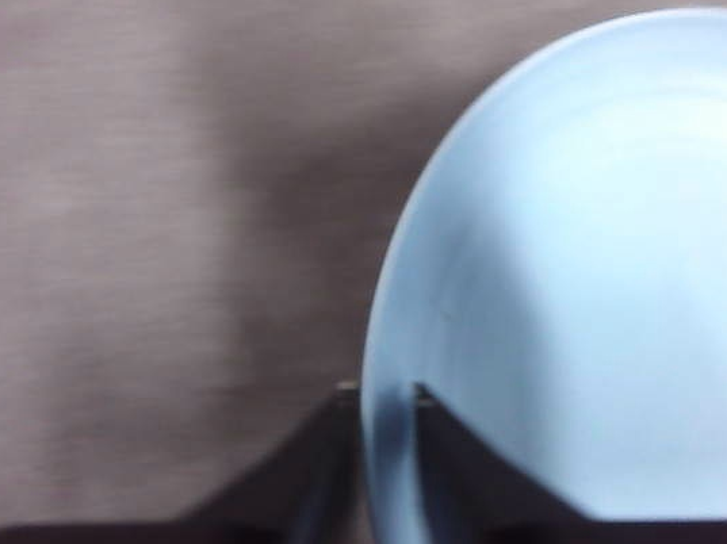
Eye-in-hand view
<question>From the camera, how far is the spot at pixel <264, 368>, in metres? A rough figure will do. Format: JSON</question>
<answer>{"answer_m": 0.19}</answer>
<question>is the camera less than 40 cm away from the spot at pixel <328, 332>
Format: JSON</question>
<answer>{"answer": true}</answer>
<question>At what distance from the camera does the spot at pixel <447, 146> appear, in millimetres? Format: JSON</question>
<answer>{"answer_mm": 165}</answer>
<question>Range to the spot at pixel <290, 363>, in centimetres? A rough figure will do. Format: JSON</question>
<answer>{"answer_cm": 19}</answer>
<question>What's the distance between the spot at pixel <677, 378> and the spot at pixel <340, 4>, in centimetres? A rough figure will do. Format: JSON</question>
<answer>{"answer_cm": 17}</answer>
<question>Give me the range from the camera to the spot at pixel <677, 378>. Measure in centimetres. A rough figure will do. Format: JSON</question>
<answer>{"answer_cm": 17}</answer>
